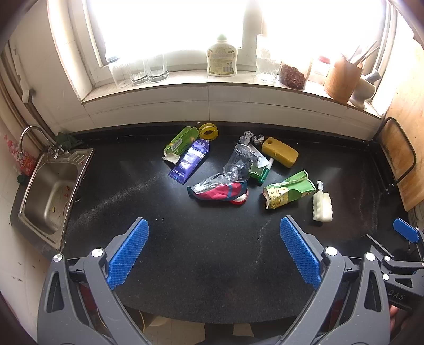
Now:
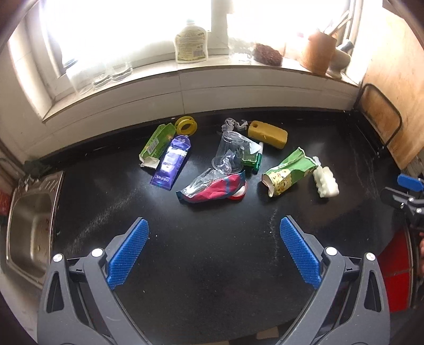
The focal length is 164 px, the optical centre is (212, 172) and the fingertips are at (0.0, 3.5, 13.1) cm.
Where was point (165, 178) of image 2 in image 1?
[181, 173]
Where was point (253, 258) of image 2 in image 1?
[237, 257]
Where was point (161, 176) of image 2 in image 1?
[178, 171]
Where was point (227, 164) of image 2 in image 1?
[235, 172]
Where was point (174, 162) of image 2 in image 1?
[192, 161]
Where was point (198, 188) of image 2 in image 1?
[206, 188]
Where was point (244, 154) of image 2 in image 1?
[252, 166]
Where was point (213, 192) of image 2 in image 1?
[217, 193]
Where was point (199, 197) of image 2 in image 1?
[204, 195]
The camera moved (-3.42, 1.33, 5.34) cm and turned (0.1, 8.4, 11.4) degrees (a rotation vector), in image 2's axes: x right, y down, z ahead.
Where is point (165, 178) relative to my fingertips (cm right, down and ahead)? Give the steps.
Same point in image 1: (181, 173)
Lens distortion: small
Without the rotation = (181, 173) rotated by (-0.1, -8.4, -11.4) degrees = (156, 182)
Parallax in x = 156 - 165 = -9 px, too small to triangulate
Depth ≈ 34.9 cm
Right of the camera ≈ -10.5 cm
Down from the camera ≈ 1.2 cm
From the fingertips = (right, down, depth) - fingertips = (-10.5, 1.2, 34.9) - (0.0, 3.5, 13.1) = (-10.5, -2.3, 21.8) cm
Between the fingers? no
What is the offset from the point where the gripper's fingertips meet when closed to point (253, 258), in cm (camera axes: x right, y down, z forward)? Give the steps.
Same point in image 1: (237, 257)
Lens distortion: large, but it mostly cancels out here
Without the rotation = (237, 257) rotated by (-0.1, -8.4, -11.4) degrees = (229, 252)
Parallax in x = 229 - 253 = -24 px
Pixels from centre = 229 - 212 = 17 px
Depth = (focal length × move right - pixels from centre × move ahead) / parallax = (164 × (-3.42) - 17 × 5.34) / (-24) = (-560.88 - 90.78) / (-24) = -651.66 / (-24) = 27.2 cm
Right of the camera ≈ 7.7 cm
Down from the camera ≈ 16.3 cm
From the fingertips = (right, down, depth) - fingertips = (7.7, 16.3, 27.2) - (0.0, 3.5, 13.1) = (7.7, 12.8, 14.1) cm
Between the fingers? no
